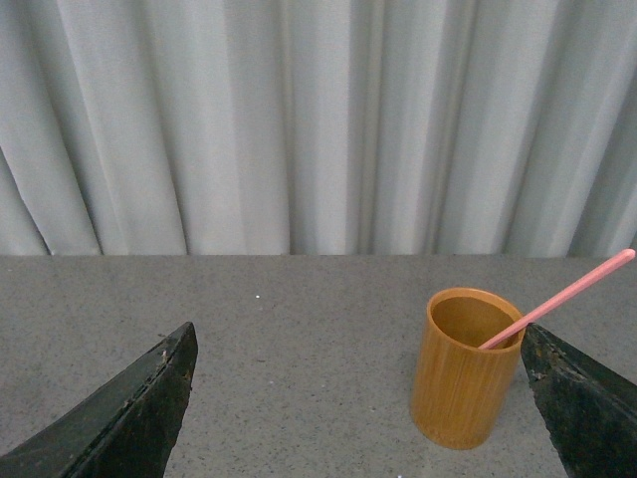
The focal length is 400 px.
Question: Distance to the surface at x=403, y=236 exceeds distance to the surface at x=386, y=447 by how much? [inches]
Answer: 11.7 in

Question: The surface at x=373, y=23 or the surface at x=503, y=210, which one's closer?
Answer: The surface at x=373, y=23

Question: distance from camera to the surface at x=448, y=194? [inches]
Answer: 27.0 in

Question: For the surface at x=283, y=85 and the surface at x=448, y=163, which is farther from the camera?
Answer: The surface at x=448, y=163

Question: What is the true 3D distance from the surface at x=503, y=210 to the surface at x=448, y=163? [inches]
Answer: 4.6 in

